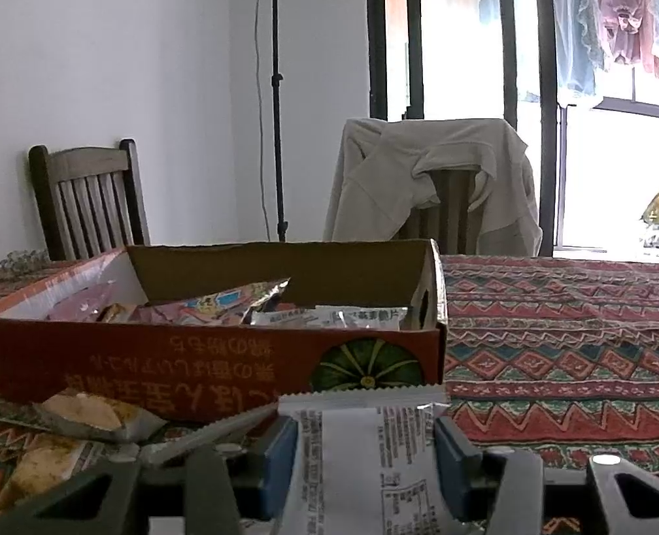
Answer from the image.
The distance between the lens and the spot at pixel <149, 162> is 140 cm.
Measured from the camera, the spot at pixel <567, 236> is 333 cm away.
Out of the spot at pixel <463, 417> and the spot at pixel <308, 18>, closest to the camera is the spot at pixel <463, 417>.
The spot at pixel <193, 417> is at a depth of 27 cm.
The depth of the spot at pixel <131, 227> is 125 cm.
